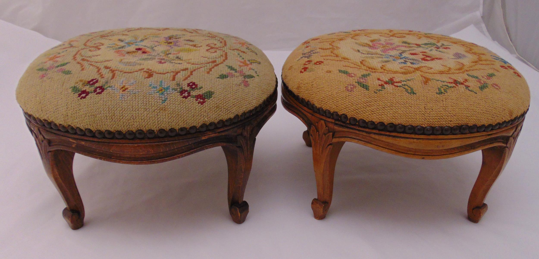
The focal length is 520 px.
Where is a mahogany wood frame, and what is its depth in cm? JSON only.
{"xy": [150, 154], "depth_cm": 64.1}
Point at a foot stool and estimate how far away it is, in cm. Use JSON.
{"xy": [148, 103], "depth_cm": 61.9}
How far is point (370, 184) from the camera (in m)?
0.860
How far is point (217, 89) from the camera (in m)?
0.655
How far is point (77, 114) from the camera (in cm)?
61.6
